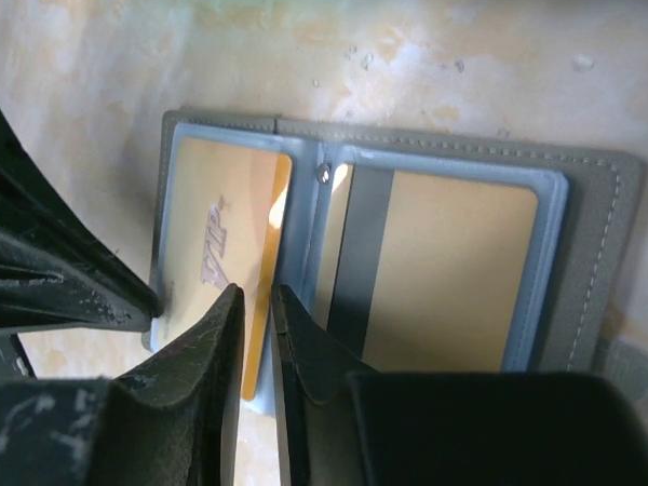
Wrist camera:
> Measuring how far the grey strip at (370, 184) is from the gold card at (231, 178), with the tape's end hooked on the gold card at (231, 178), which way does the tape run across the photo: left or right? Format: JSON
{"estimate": "right"}
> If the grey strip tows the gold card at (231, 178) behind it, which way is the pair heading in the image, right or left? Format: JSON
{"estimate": "right"}
